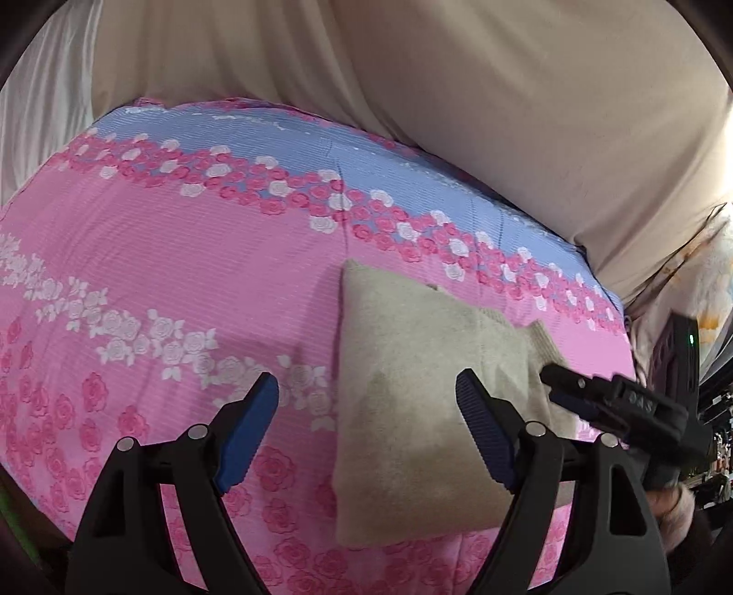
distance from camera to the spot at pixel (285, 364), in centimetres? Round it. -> 29 cm
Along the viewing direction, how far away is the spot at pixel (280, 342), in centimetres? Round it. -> 31 cm
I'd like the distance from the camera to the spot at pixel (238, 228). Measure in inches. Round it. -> 14 in
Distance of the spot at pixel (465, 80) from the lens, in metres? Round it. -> 0.38 m
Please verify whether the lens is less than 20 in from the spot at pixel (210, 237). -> yes
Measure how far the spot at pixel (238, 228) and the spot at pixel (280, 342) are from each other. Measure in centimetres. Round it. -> 18 cm
